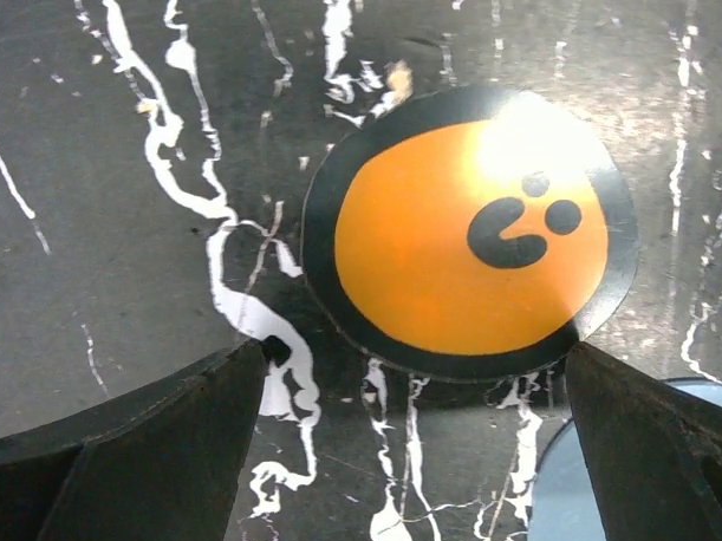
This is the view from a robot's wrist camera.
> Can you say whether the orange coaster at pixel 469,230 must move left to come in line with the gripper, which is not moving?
yes
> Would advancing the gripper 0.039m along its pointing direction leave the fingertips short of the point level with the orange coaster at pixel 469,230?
no
